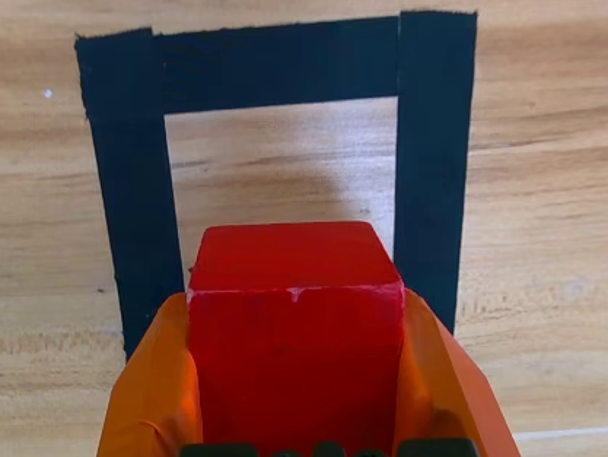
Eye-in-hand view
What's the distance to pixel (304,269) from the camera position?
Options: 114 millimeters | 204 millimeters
114 millimeters
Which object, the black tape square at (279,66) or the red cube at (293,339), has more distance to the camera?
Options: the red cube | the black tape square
the black tape square
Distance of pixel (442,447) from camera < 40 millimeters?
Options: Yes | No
No
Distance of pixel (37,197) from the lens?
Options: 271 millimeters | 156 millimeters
156 millimeters
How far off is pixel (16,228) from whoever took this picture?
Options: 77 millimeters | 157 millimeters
157 millimeters
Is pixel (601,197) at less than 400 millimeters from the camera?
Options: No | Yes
Yes
